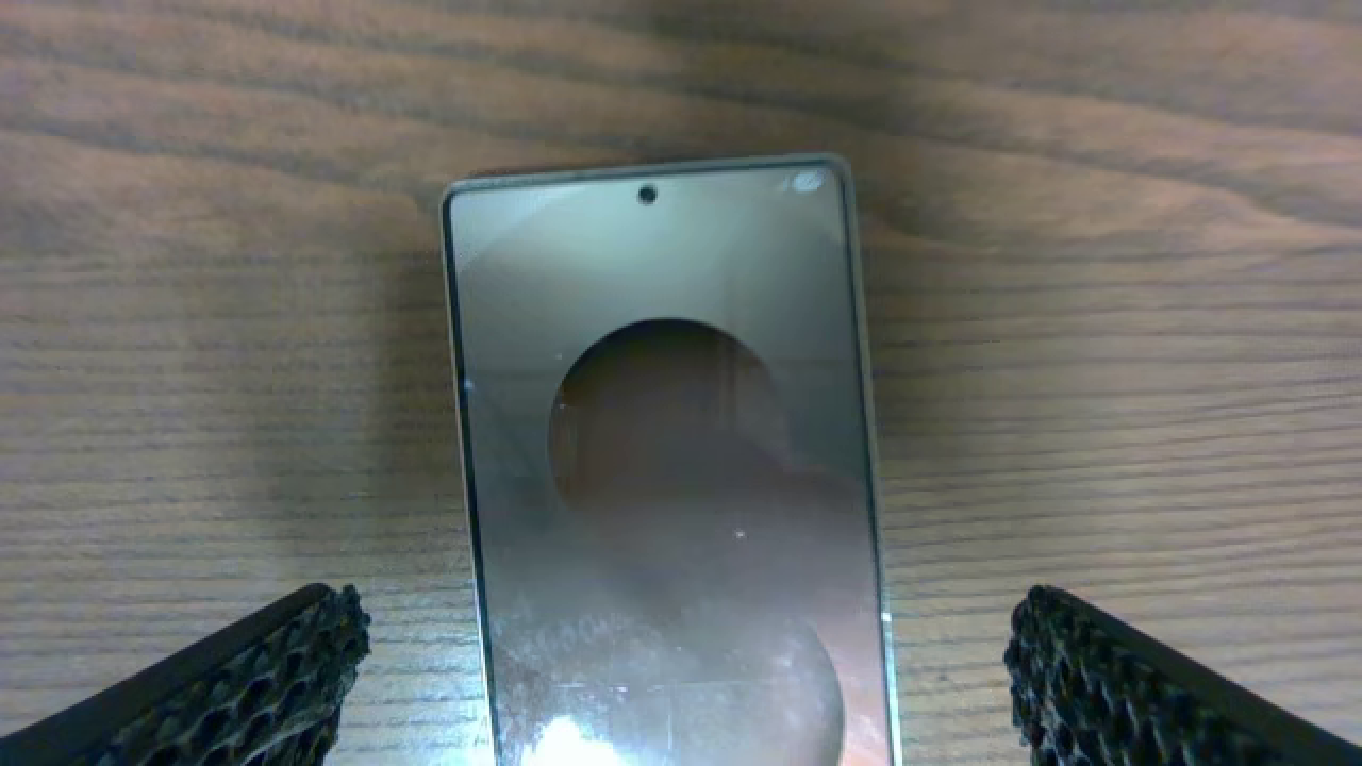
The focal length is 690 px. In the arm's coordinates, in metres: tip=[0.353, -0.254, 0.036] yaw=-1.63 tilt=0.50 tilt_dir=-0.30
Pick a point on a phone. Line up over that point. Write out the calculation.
Phone: at (665, 426)
Going straight down, the gripper lands at: (656, 567)
Error right in the picture ≈ 0.001 m
Error up in the picture ≈ 0.027 m
Picture right, in the arm's axes = (cos(yaw), sin(yaw)) = (cos(-1.63), sin(-1.63)) = (-0.059, -0.998)
Picture up, in the arm's axes = (-sin(yaw), cos(yaw)) = (0.998, -0.059)
Move = error right × picture right + error up × picture up = 0.001 × (-0.059, -0.998) + 0.027 × (0.998, -0.059) = (0.027, -0.003) m
Goal = tip + move = (0.353, -0.254) + (0.027, -0.003) = (0.380, -0.257) m
Distance to move = √(0.027² + (-0.003)²) = 0.027 m
Lined up before moving (within 0.02 m)? 0.027 ≥ 0.02, so no
